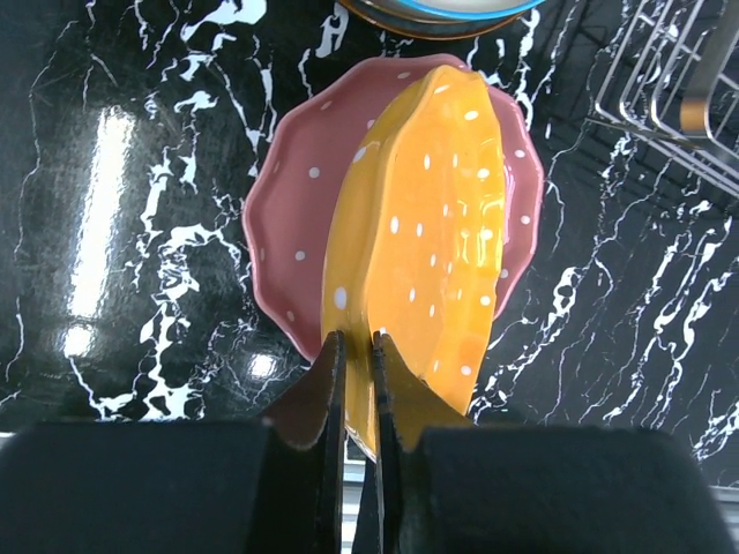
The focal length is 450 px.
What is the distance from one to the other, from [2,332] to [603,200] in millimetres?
424

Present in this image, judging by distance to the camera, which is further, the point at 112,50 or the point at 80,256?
the point at 80,256

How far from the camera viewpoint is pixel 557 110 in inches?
12.65

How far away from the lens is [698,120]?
229 mm

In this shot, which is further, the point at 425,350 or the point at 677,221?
the point at 677,221

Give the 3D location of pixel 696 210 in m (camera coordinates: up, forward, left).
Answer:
(0.063, 0.394, -0.288)

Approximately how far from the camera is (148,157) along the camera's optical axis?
0.829 ft

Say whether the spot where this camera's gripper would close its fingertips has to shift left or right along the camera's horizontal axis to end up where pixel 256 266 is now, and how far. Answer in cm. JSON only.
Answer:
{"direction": "left", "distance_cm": 6.0}

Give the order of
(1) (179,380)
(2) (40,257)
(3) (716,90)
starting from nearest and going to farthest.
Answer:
(2) (40,257) < (1) (179,380) < (3) (716,90)

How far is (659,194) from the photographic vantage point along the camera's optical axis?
375 millimetres

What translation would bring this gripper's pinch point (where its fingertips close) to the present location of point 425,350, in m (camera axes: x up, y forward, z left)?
(-0.018, 0.093, -0.031)

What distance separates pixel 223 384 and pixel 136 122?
0.571 ft

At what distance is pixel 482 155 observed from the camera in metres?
0.243

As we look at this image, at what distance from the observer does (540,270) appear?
0.363m

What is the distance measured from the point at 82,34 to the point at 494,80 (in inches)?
9.50

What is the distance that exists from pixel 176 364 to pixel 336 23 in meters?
0.235

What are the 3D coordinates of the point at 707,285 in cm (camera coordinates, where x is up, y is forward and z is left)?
(-0.4, 42.9, -32.4)

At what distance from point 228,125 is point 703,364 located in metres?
0.510

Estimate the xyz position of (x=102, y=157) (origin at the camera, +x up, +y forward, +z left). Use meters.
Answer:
(0.068, 0.246, 0.148)

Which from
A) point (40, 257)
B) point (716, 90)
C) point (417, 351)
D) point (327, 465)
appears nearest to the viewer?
point (327, 465)

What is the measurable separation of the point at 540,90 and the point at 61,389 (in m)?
0.373

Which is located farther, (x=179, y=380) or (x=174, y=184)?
(x=179, y=380)

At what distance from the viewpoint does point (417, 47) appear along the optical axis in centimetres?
27.8

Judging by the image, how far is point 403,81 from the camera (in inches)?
9.69

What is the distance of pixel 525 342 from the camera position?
382mm

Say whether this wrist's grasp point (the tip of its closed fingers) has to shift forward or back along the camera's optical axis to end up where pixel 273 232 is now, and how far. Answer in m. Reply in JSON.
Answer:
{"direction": "forward", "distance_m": 0.100}

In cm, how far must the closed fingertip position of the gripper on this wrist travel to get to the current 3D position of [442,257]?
10.9
